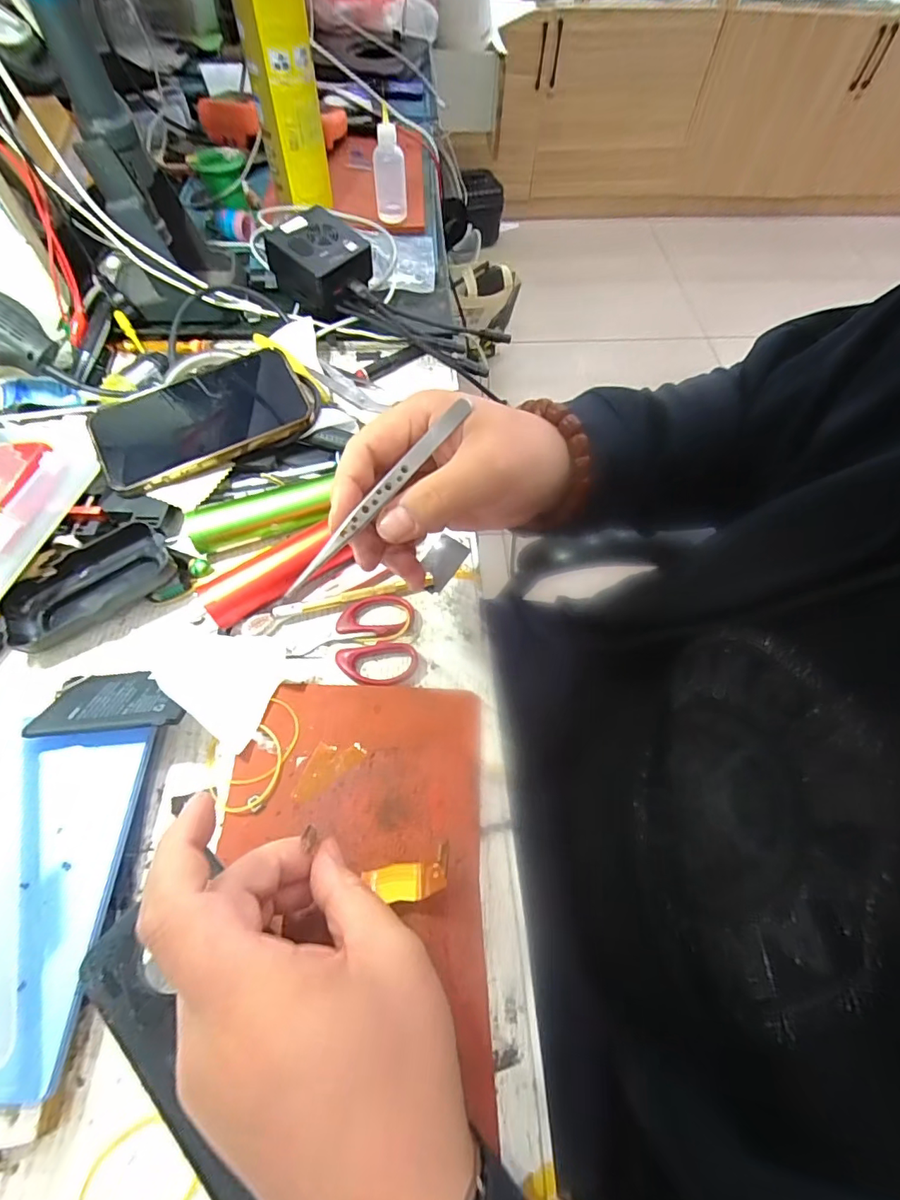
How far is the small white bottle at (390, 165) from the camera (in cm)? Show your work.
Edge pixels: (384, 103), (394, 225)
True size ≈ 13.7 cm
Apparent size = √((394 − 384)² + (225 − 103)²) = 122 px
Focal length ≈ 520 px
Distance from the camera = focal length × true size ÷ apparent size = 520 × 13.7 ÷ 122 = 58.4 cm
